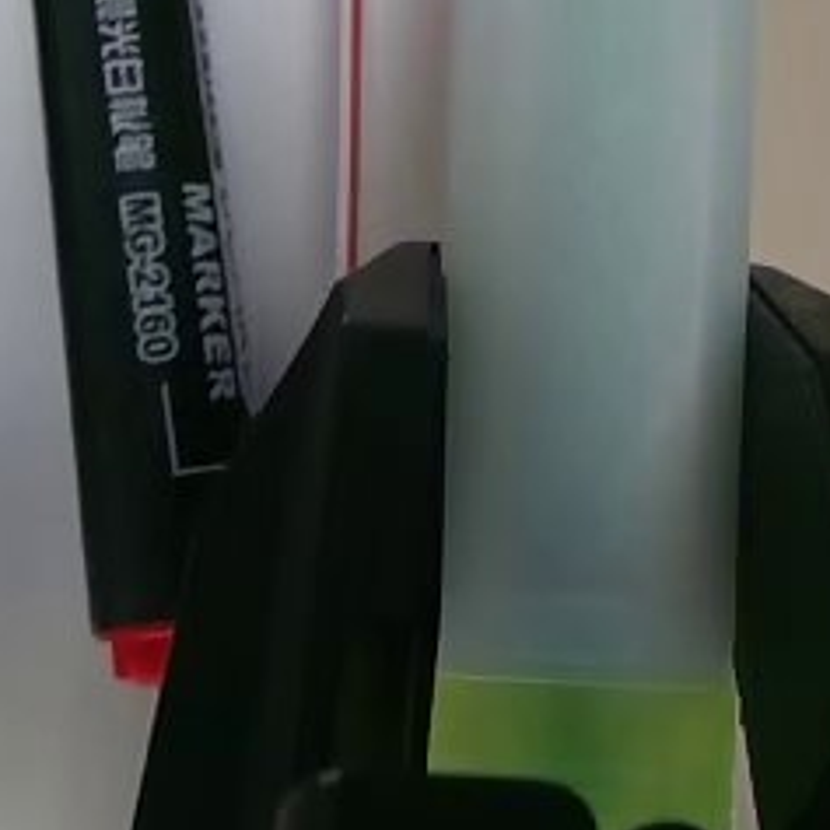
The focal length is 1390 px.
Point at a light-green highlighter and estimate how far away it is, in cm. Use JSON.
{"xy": [590, 215], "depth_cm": 10.6}
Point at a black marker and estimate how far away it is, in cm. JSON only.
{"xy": [141, 253], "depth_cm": 13.6}
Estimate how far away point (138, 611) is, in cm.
13.1
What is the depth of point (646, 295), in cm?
10.6
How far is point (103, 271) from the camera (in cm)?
13.6
